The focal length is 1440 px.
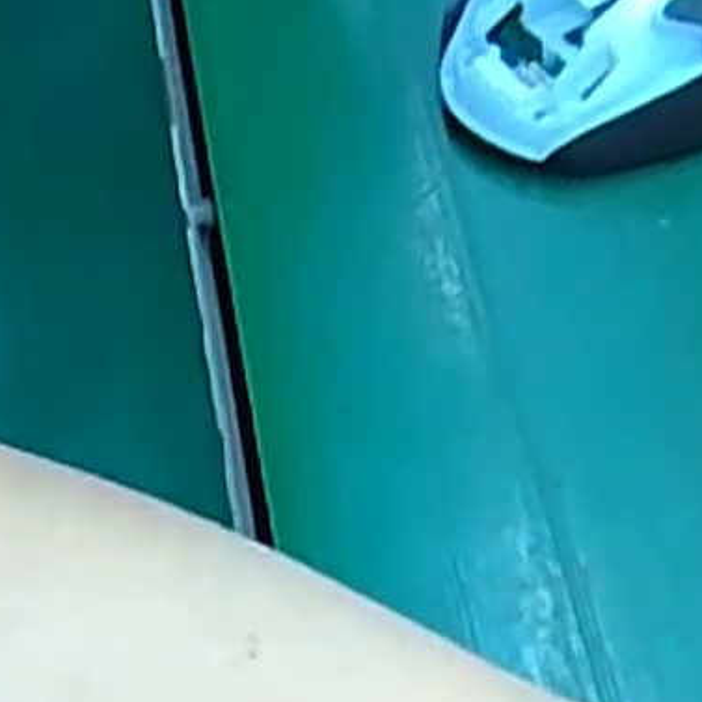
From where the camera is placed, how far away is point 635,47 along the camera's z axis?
0.30 meters

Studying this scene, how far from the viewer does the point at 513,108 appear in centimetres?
31.0

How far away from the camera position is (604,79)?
11.85 inches

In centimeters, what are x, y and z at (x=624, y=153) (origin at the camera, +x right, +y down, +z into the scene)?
(5.9, -4.2, 30.8)

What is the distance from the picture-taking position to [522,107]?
0.31 meters

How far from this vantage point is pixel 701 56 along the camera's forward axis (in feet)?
0.99

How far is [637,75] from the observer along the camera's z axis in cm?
30.1

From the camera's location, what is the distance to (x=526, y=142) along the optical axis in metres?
0.31

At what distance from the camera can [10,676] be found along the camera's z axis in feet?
0.60

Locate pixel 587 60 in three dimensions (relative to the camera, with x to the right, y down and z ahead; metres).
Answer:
(0.050, -0.061, 0.302)

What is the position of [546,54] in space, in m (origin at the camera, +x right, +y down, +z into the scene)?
(0.043, -0.065, 0.319)

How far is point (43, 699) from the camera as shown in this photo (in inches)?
7.10
